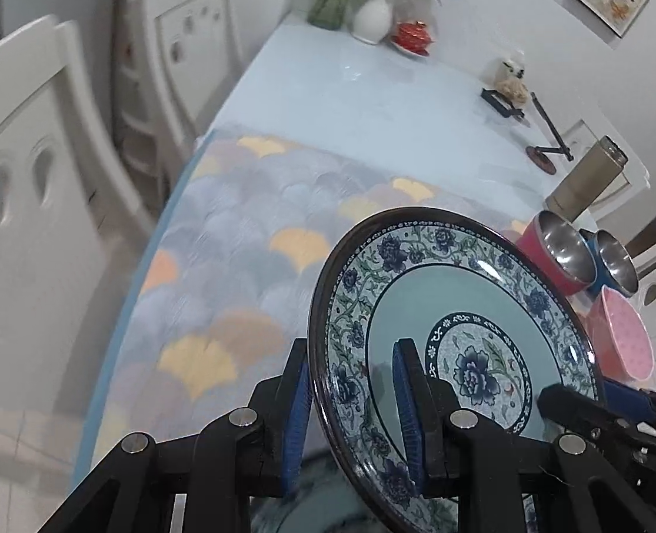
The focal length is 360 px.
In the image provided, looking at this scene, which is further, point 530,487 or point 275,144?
point 275,144

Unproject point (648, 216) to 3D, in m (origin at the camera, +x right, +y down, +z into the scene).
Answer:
(1.574, -0.240, 1.252)

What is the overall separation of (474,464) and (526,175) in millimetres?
714

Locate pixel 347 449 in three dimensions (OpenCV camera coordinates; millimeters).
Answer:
(5, 54, 98)

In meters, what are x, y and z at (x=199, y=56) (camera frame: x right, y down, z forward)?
(-0.226, -0.357, 0.517)

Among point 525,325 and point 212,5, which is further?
point 212,5

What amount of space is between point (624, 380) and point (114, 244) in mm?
653

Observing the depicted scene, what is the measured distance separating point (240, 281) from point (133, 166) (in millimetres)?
1086

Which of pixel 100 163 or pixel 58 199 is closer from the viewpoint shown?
pixel 58 199

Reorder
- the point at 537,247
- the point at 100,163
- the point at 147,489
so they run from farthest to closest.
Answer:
the point at 537,247 → the point at 100,163 → the point at 147,489

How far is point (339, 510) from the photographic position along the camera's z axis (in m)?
0.20

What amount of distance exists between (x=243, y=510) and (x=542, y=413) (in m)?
0.16

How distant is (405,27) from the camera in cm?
76.8

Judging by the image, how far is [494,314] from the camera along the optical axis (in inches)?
6.81

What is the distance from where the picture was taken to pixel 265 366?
0.26 metres

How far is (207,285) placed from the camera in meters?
0.28

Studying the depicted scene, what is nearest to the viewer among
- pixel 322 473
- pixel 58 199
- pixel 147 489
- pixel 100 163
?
pixel 147 489

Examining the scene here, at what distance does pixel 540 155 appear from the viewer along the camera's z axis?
70.6 centimetres

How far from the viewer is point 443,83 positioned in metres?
0.78

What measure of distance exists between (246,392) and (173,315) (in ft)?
0.26

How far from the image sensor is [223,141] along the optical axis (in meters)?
0.38

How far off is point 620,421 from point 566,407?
0.03 metres

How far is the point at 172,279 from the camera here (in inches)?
10.54
